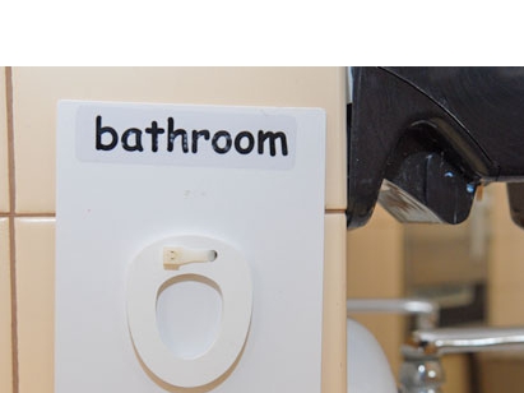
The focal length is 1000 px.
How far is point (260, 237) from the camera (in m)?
0.537
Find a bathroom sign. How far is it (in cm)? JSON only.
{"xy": [189, 296], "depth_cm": 54.1}
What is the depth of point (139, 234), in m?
0.533
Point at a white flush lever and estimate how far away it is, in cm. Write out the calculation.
Position in the image: (186, 255)
Edge pixels: (163, 258), (216, 254)
Apparent size = sqrt((216 - 163)^2 + (258 - 254)^2) = 53 px
Physical size: about 2.8 cm
Depth = focal length * physical size / apparent size = 1000 * 2.8 / 53 = 52.8 cm
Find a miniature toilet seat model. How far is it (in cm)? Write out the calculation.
Position in the image: (186, 268)
Edge pixels: (186, 387), (191, 236)
Apparent size = sqrt((191 - 186)^2 + (387 - 236)^2) = 151 px
Physical size: about 8.0 cm
Depth = focal length * physical size / apparent size = 1000 * 8.0 / 151 = 53.0 cm
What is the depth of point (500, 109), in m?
0.554
